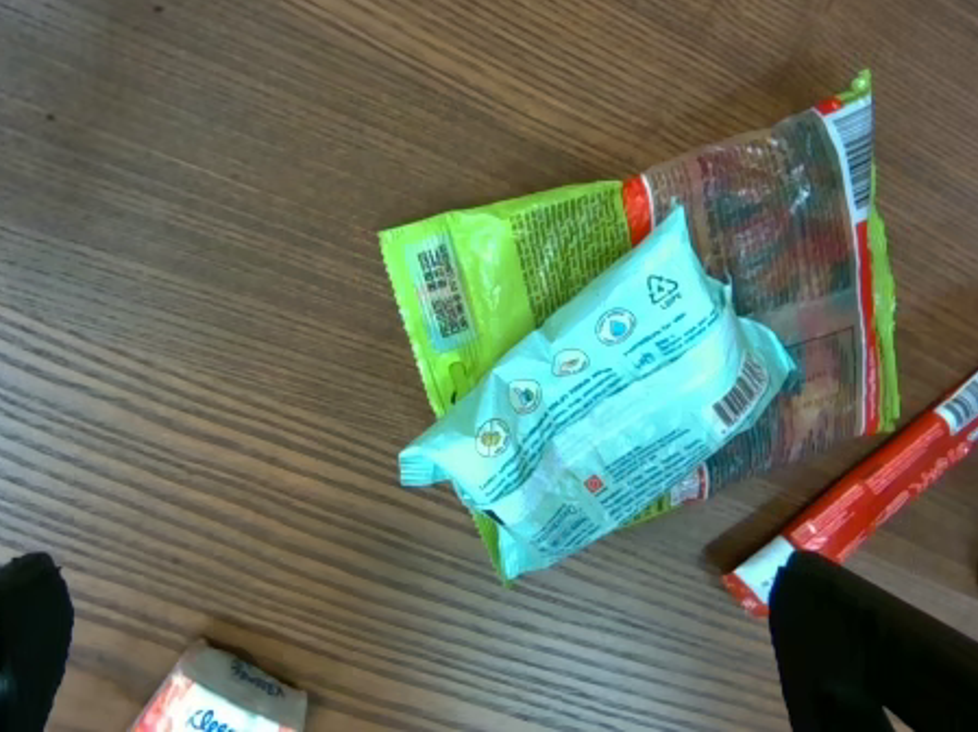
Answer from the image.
Against the green packet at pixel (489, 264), is the barcode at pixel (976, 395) positioned right or left in this shot?
1) left
2) right
2
Against the barcode, is the green packet down or up in the picture?
1) down
2) up
2
